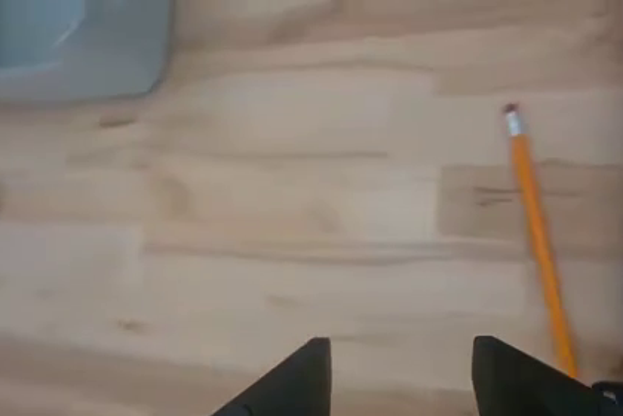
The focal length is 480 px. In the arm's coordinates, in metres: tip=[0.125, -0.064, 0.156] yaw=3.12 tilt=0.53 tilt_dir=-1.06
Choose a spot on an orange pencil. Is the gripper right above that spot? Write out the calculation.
Orange pencil: pixel (518, 135)
Spot straight below the gripper: (463, 329)
Offset right in the image: about 0.033 m
Offset up in the image: about 0.110 m
Image right, in the arm's axes = (cos(yaw), sin(yaw)) = (cos(3.12), sin(3.12)) = (-1.000, 0.022)
Image up, in the arm's axes = (-sin(yaw), cos(yaw)) = (-0.022, -1.000)
Move = offset right * image right + offset up * image up = 0.033 * (-1.000, 0.022) + 0.110 * (-0.022, -1.000) = (-0.035, -0.109) m
New position = tip + move = (0.125, -0.064) + (-0.035, -0.109) = (0.090, -0.173) m
Length of the move = sqrt((-0.035)^2 + (-0.109)^2) = 0.114 m
Lined up (within 0.02 m)? 0.114 >= 0.02, so no
